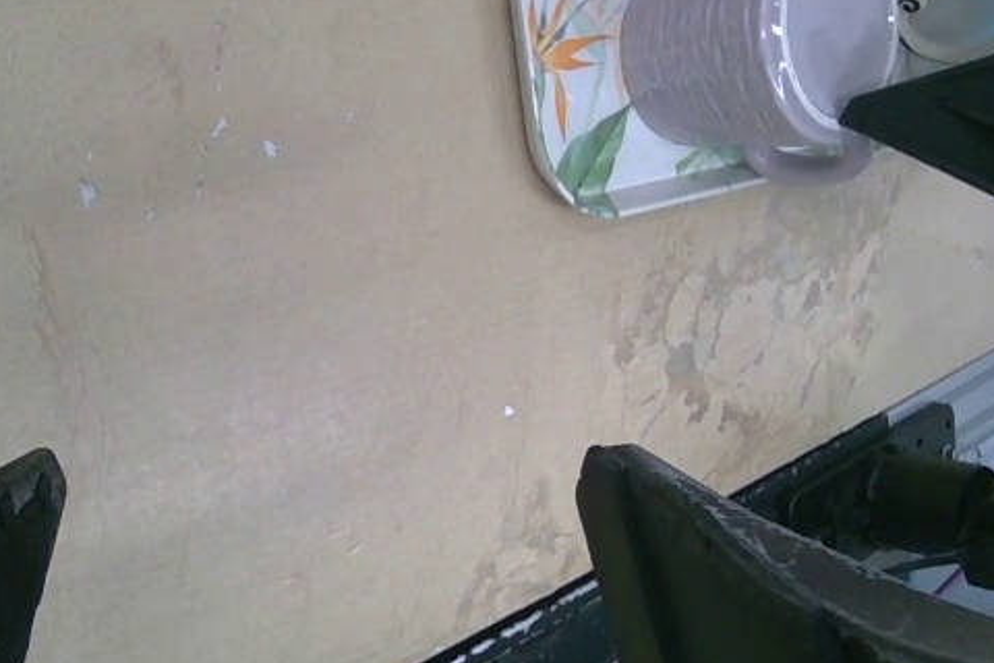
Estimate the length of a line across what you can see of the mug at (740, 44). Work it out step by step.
True size ≈ 12.4 cm
Endpoints: (620, 44), (895, 44)
Size in the image = 895 − 620 = 275 px
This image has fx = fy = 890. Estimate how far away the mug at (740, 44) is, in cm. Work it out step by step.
Depth = focal length × true size / size in the image = 890 × 12.4 / 275 = 40.1 cm
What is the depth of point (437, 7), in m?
0.376
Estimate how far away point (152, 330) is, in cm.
31.7
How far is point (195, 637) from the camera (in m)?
0.334
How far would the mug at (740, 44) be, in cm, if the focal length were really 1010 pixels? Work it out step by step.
Depth = focal length × true size / size in the image = 1010 × 12.4 / 275 = 45.5 cm
